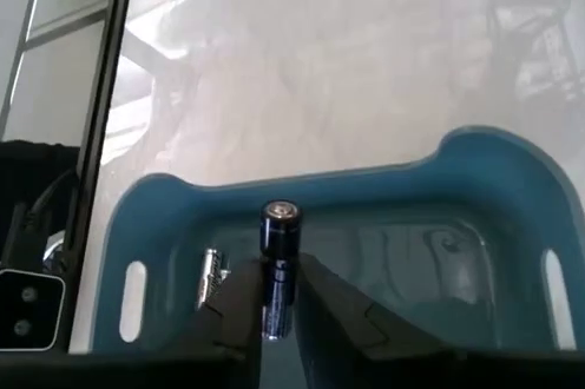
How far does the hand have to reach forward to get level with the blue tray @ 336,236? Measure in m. 0.062
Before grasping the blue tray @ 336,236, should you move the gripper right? Yes.
